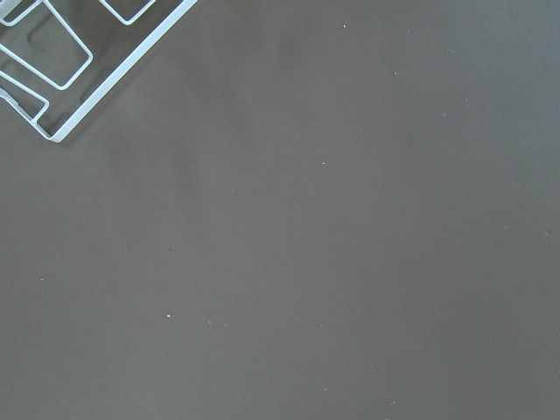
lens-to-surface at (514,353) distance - 37 cm
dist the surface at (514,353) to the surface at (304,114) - 29 cm
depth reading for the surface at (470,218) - 37 cm
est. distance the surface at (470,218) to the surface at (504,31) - 18 cm
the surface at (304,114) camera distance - 38 cm
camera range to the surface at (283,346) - 37 cm
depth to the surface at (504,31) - 38 cm
